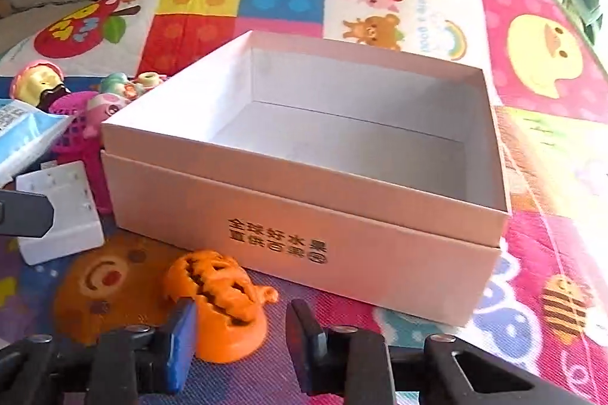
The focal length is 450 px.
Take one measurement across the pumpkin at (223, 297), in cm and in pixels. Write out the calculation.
Real size ≈ 5.2 cm
Opposite edges: (201, 250), (251, 354)
Size in the image = √((251 − 201)² + (354 − 250)²) = 115 px
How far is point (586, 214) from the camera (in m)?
0.27
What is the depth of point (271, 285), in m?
0.22
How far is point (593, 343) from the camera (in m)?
0.17
